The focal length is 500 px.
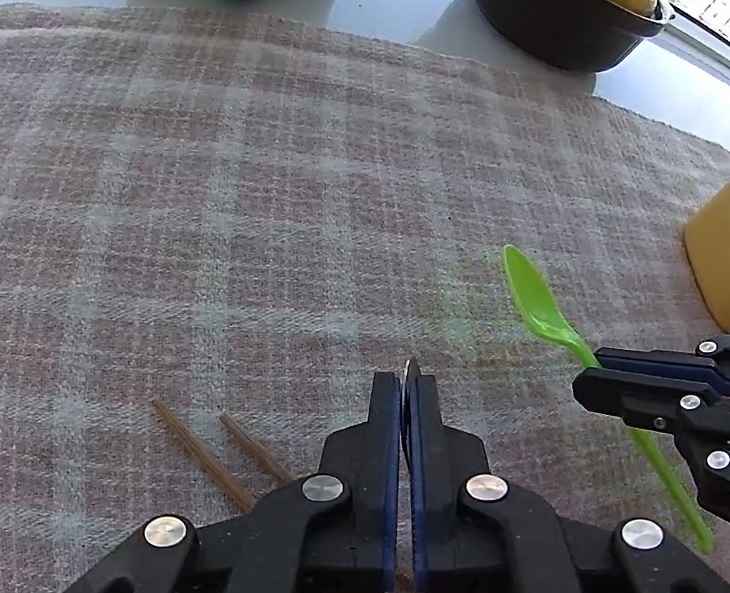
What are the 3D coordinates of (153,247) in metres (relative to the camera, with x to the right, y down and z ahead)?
(-0.081, -0.018, 0.179)

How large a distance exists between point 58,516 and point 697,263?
0.355 meters

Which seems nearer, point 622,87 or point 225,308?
point 225,308

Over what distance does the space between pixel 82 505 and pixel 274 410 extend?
0.248 feet

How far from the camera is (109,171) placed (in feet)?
0.613

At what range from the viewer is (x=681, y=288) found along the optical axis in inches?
10.37

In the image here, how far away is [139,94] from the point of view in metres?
0.207

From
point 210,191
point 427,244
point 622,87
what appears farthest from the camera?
point 622,87

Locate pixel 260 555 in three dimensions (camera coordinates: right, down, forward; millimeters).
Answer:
(-16, 38, 65)

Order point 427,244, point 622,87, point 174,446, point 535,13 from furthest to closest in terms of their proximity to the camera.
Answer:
1. point 622,87
2. point 535,13
3. point 427,244
4. point 174,446

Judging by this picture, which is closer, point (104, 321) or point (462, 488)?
point (462, 488)

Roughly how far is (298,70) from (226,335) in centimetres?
14.8

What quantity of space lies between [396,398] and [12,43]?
268 millimetres

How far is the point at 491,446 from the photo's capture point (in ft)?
0.609

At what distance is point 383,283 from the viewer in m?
0.203

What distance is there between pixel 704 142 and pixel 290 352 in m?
0.419

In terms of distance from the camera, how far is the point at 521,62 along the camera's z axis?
0.321 metres

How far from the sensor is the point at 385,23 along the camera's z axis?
0.291 meters

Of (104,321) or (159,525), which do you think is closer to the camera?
(159,525)

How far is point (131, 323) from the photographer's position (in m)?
0.165

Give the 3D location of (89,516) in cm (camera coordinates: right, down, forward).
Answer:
(-8.9, 7.2, 13.3)

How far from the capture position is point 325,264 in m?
0.199

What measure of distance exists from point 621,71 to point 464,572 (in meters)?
0.450
